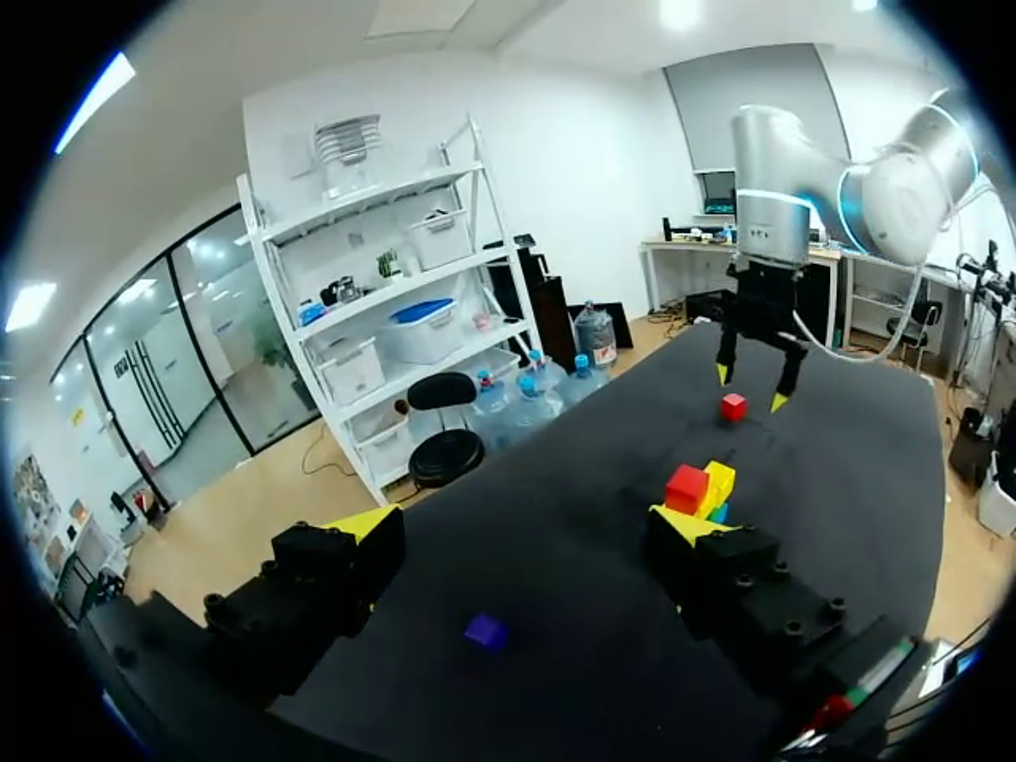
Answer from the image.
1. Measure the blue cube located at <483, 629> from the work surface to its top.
3.1 centimeters
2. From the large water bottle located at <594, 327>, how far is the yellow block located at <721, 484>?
190.8 centimeters
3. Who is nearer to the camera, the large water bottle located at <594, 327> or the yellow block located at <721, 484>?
the yellow block
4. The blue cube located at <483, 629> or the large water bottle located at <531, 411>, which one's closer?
the blue cube
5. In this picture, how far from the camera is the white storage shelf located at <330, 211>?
113.7 centimeters
